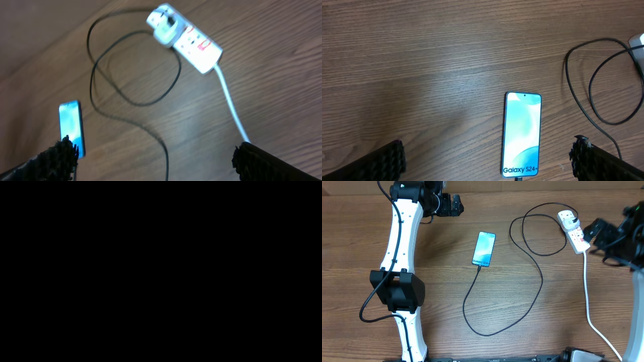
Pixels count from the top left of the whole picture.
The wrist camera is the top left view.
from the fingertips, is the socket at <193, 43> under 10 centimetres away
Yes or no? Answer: no
